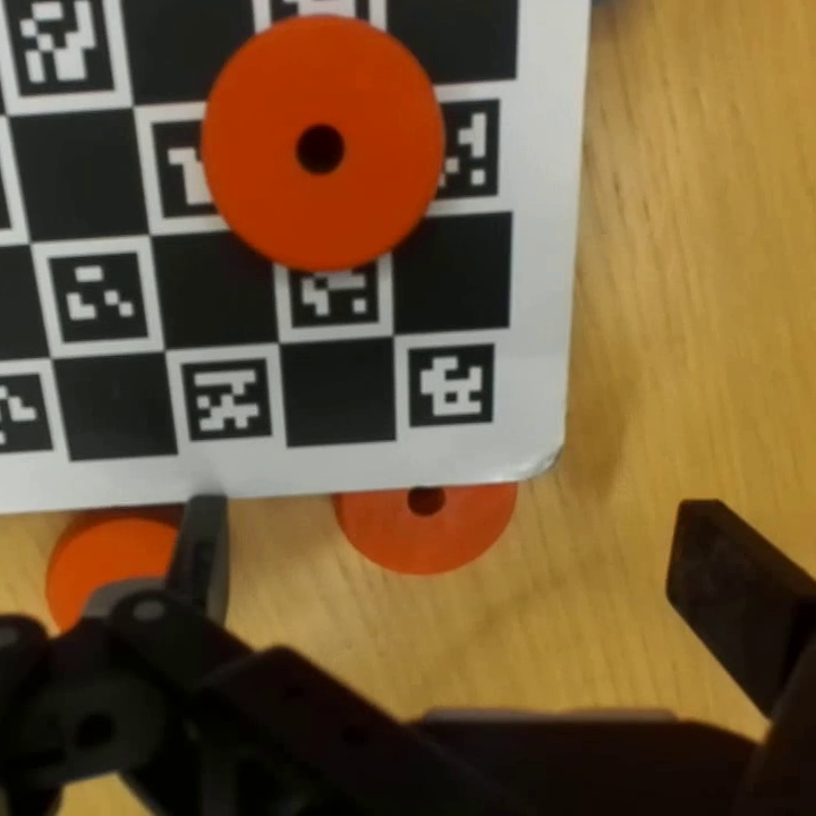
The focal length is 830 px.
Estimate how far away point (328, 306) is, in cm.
14.3
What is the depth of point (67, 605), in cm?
16.8
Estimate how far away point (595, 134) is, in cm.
15.4
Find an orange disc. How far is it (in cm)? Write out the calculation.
Position in the image: (324, 120)
Edges: (202, 143), (443, 143)
Size in pixels = 443 - 202 = 241 px
Real size ≈ 3.6 cm
Distance = focal length × real size / size in pixels = 830 × 3.6 / 241 = 12.4 cm
